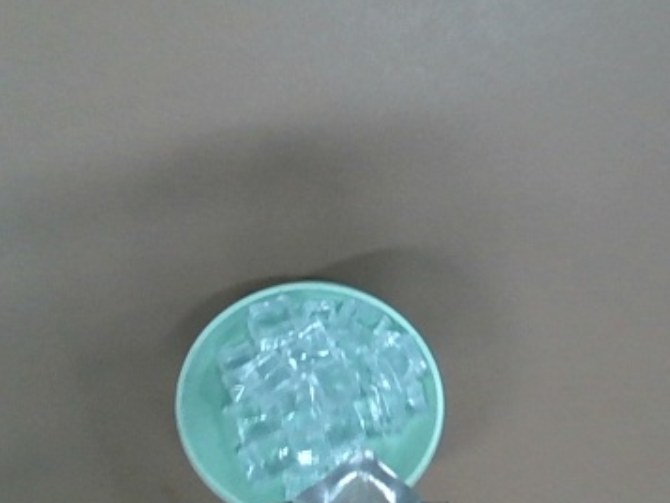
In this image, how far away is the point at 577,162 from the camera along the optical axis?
38.5 centimetres

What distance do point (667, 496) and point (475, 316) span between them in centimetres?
17.3

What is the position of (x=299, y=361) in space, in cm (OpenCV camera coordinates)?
(-1.8, 5.7, 37.9)

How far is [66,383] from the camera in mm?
424

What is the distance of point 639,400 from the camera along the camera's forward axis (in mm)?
414

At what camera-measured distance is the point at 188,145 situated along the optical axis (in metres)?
0.391

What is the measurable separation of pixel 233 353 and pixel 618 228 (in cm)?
21.9

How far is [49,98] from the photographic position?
38.8cm

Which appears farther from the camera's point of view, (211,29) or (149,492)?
(149,492)

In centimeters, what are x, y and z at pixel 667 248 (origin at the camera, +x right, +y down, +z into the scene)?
(18.7, -0.2, 39.4)

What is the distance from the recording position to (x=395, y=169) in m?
0.390

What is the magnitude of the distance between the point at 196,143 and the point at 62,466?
0.680 ft

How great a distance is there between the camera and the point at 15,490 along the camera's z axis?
44.1cm

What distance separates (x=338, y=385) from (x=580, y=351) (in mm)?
144

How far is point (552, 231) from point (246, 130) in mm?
174

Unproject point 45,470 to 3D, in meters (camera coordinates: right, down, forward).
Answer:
(-0.169, 0.129, 0.437)

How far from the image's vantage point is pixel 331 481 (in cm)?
16.2

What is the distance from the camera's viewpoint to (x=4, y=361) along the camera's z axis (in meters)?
0.422

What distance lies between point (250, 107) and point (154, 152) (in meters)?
0.056

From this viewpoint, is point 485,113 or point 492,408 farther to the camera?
point 492,408

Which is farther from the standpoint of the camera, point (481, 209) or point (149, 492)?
point (149, 492)
